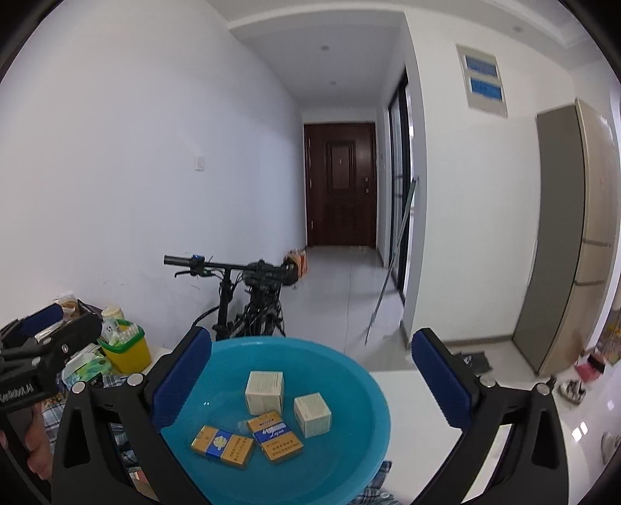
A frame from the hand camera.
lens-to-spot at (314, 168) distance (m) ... 3.89
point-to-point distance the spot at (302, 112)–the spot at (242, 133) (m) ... 2.55
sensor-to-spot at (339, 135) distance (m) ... 3.63
